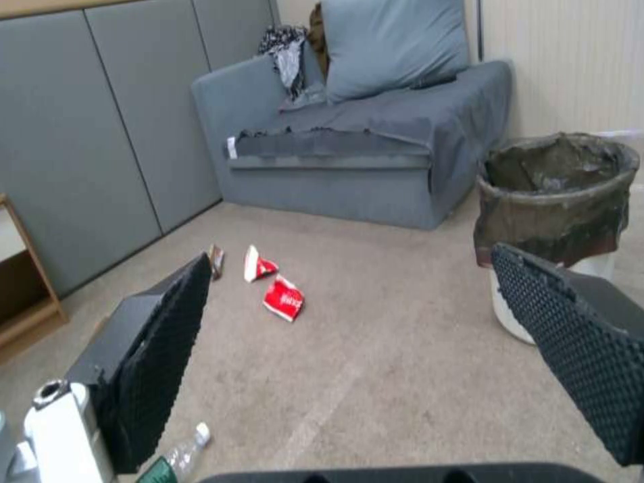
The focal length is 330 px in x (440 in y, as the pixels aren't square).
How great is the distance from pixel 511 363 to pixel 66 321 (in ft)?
4.924

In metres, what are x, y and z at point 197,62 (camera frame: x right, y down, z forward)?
(-0.677, -0.728, 1.793)

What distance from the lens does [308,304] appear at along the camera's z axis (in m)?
0.943

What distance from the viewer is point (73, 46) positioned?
140.7 cm

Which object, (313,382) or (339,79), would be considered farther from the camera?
(339,79)

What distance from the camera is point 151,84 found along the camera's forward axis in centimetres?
164.0

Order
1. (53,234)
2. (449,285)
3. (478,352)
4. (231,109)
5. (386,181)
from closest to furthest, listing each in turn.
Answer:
(478,352), (449,285), (386,181), (53,234), (231,109)

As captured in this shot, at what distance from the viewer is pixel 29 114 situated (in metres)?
1.331

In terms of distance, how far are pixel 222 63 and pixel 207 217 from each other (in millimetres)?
675

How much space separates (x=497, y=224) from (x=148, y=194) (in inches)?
63.48

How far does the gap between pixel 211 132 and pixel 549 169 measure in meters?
1.566

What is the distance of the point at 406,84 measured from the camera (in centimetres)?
149.1

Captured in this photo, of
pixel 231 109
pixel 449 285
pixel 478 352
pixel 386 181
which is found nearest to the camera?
pixel 478 352

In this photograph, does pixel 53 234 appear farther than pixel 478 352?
Yes

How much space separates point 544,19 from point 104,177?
1987 millimetres

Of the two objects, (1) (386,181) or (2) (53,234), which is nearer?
(1) (386,181)

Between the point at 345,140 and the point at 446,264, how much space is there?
48.9cm

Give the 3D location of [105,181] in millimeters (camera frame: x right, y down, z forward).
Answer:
(-1013, -210, 1535)

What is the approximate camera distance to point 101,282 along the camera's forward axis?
1.480 metres

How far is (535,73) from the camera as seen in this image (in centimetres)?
143.6

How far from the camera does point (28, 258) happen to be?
1.333 m

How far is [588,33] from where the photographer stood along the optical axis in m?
1.291

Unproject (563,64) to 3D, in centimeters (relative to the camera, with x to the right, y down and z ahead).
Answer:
(100.0, -55.1, 137.0)
